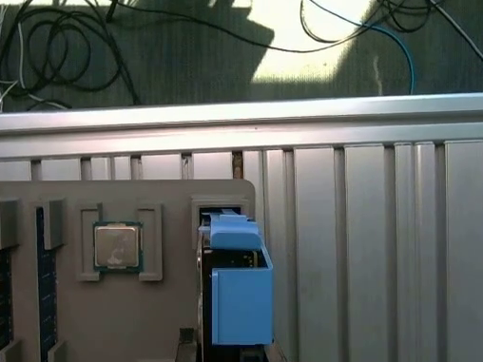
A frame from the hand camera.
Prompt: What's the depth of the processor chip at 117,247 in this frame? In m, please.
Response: 0.278 m.

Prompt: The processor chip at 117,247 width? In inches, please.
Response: 1.4 in.

